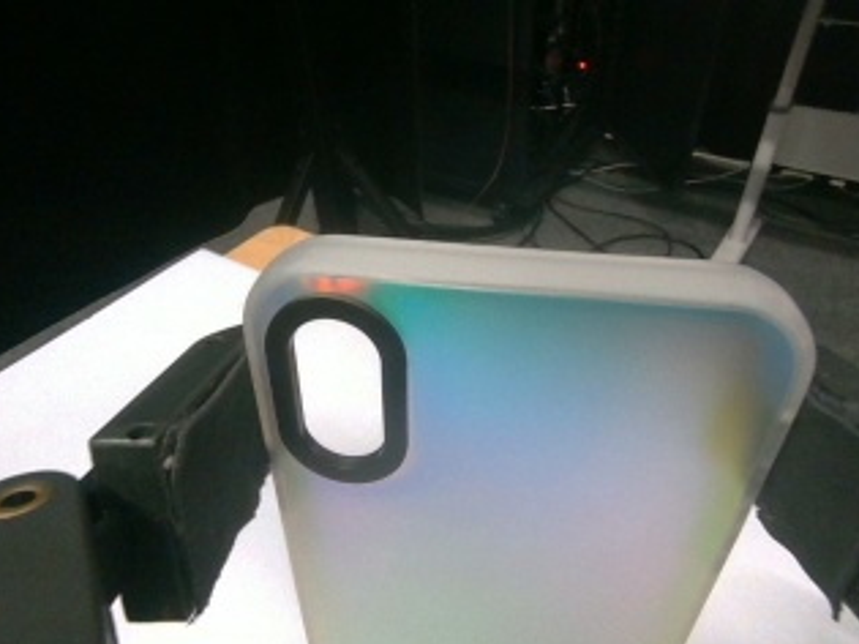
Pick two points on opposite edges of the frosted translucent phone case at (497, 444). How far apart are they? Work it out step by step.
Real span ≈ 6.9 cm
Opposite edges: (265, 444), (781, 444)
Apparent span = 781 − 265 = 516 px
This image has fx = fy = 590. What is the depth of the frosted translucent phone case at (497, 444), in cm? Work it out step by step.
Depth = focal length × real span ÷ apparent span = 590 × 6.9 ÷ 516 = 7.9 cm
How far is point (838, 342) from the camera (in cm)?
133.8
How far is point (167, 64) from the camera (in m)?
1.204
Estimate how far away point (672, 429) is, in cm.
7.6
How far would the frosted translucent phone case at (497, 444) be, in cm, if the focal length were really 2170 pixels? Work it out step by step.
Depth = focal length × real span ÷ apparent span = 2170 × 6.9 ÷ 516 = 29.0 cm
